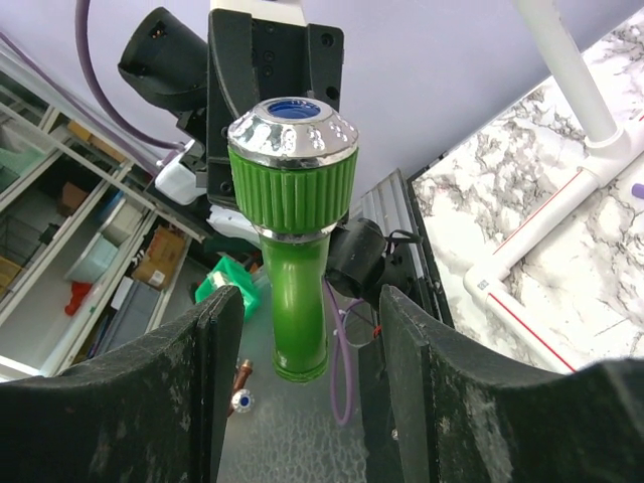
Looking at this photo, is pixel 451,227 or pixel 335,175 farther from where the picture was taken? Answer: pixel 451,227
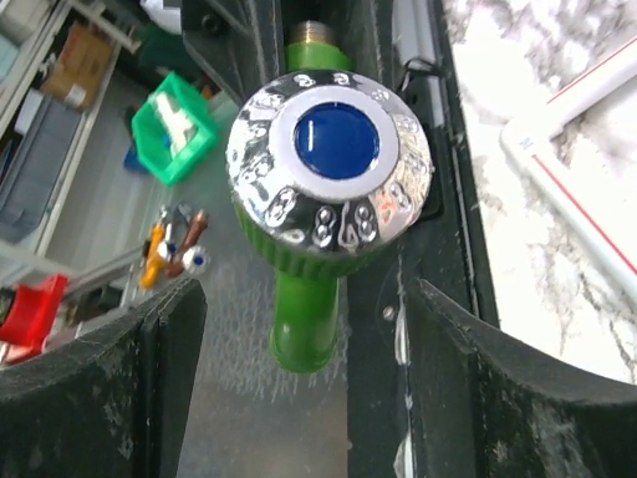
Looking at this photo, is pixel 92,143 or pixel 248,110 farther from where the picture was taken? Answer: pixel 92,143
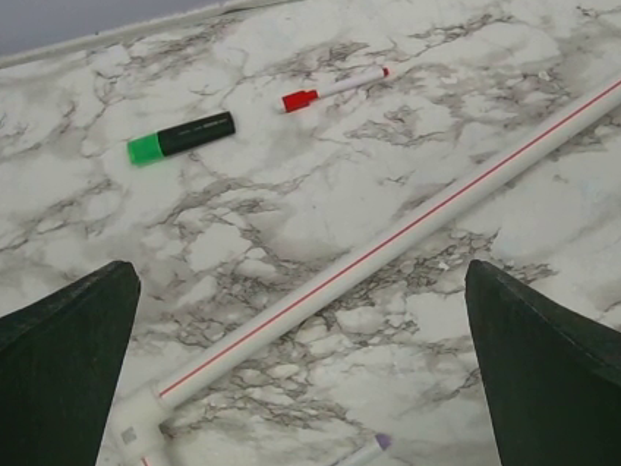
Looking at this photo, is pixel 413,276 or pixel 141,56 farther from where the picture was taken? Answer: pixel 141,56
